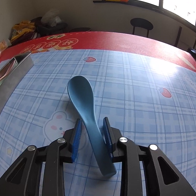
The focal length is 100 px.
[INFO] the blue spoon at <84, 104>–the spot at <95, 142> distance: 55 mm
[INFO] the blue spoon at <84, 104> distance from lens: 131 mm
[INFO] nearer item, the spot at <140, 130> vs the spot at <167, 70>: the spot at <140, 130>
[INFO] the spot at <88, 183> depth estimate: 82 mm
